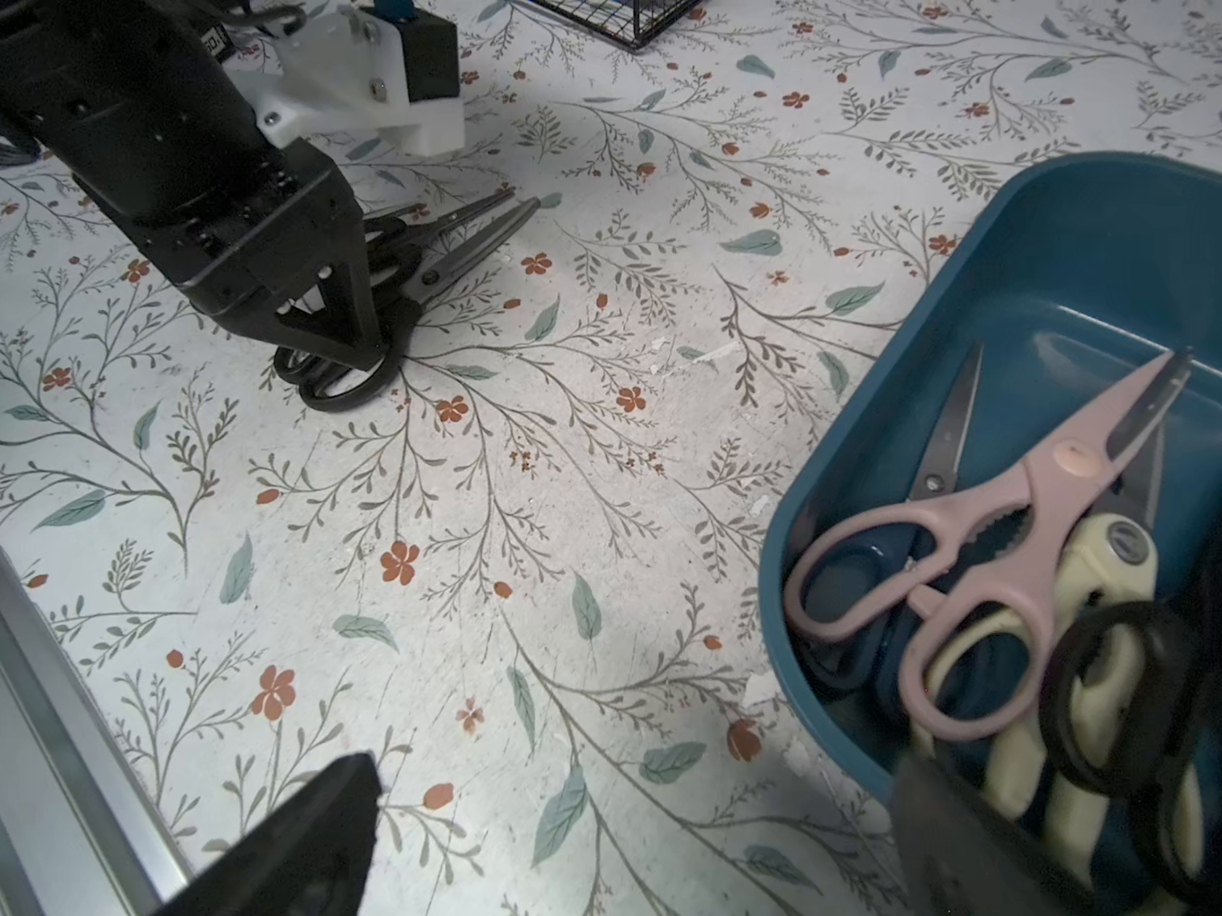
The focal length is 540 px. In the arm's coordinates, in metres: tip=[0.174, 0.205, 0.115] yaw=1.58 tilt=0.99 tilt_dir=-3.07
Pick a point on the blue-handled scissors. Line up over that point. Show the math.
Blue-handled scissors: at (877, 554)
Going straight down, the gripper lands at: (671, 801)
Offset right in the picture ≈ 0.082 m
Offset up in the picture ≈ 0.078 m
Picture right, in the arm's axes = (cos(yaw), sin(yaw)) = (cos(1.58), sin(1.58)) = (-0.009, 1.000)
Picture up, in the arm's axes = (-sin(yaw), cos(yaw)) = (-1.000, -0.009)
Move = offset right × picture right + offset up × picture up = 0.082 × (-0.009, 1.000) + 0.078 × (-1.000, -0.009) = (-0.079, 0.081) m
New position = tip + move = (0.174, 0.205) + (-0.079, 0.081) = (0.095, 0.286) m
Length of the move = √((-0.079)² + 0.081²) = 0.113 m
Lined up to begin with (within 0.02 m)? 0.113 ≥ 0.02, so no
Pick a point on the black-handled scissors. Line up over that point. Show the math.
Black-handled scissors: at (1190, 695)
Going straight down, the gripper lands at: (671, 801)
Offset right in the picture ≈ 0.160 m
Offset up in the picture ≈ 0.028 m
Picture right, in the arm's axes = (cos(yaw), sin(yaw)) = (cos(1.58), sin(1.58)) = (-0.009, 1.000)
Picture up, in the arm's axes = (-sin(yaw), cos(yaw)) = (-1.000, -0.009)
Move = offset right × picture right + offset up × picture up = 0.160 × (-0.009, 1.000) + 0.028 × (-1.000, -0.009) = (-0.029, 0.160) m
New position = tip + move = (0.174, 0.205) + (-0.029, 0.160) = (0.145, 0.365) m
Length of the move = √((-0.029)² + 0.160²) = 0.163 m
Lined up to begin with (within 0.02 m)? 0.163 ≥ 0.02, so no
